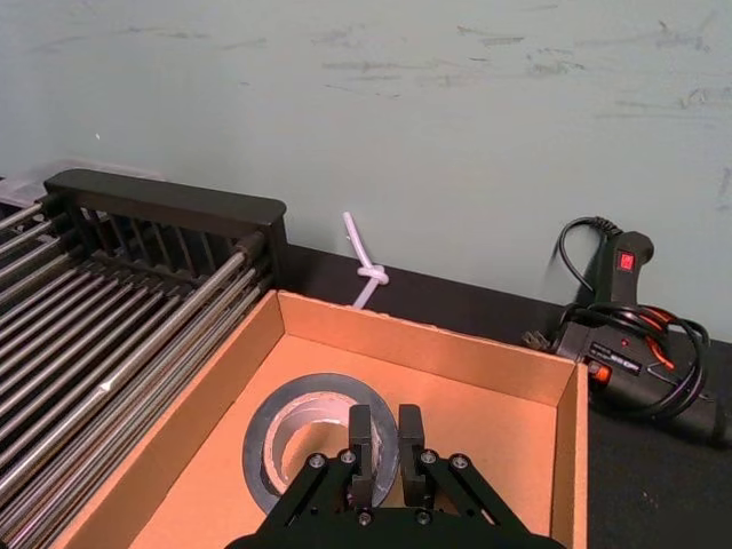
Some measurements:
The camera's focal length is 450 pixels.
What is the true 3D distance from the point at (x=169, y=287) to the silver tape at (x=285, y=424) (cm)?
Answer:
Approximately 22.9 cm.
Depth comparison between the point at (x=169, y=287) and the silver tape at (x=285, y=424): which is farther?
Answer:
The point at (x=169, y=287).
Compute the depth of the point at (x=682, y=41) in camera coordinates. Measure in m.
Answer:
Approximately 0.238 m.
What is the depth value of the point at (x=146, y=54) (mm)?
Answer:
Approximately 381 mm.
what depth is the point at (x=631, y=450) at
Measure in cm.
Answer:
Approximately 25.3 cm.
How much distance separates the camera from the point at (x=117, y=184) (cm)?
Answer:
Approximately 34.9 cm.
